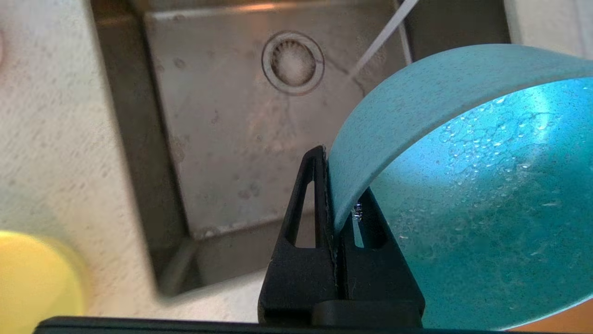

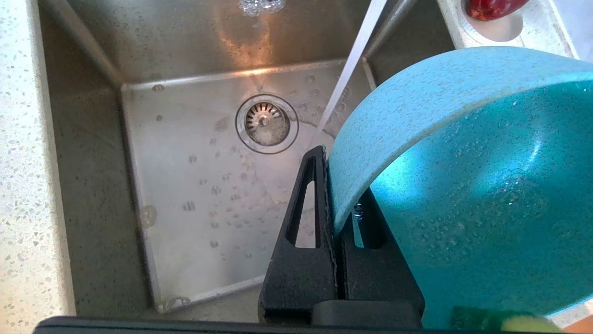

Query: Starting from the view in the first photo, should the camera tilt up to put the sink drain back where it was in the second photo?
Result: Yes
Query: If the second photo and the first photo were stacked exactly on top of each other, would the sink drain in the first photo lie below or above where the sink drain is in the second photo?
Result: Above
